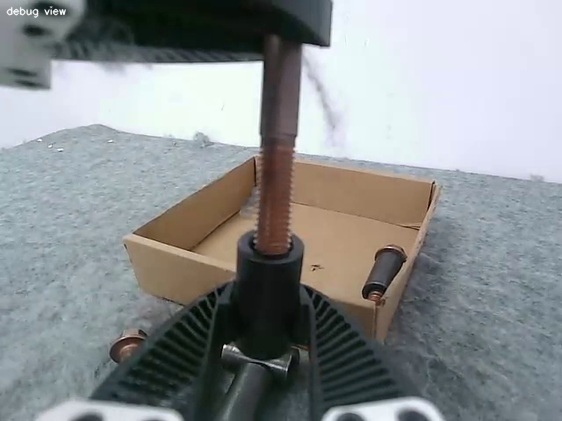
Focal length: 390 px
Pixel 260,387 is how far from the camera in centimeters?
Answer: 16.8 cm
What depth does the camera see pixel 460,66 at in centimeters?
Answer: 36.4 cm
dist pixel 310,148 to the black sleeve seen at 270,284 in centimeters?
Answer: 38.5 cm
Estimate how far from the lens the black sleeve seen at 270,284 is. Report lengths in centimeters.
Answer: 9.9 cm
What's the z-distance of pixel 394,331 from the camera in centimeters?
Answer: 20.8 cm
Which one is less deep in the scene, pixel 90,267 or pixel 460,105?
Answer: Pixel 90,267
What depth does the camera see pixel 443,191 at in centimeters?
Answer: 35.9 cm
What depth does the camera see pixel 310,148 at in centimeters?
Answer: 47.1 cm
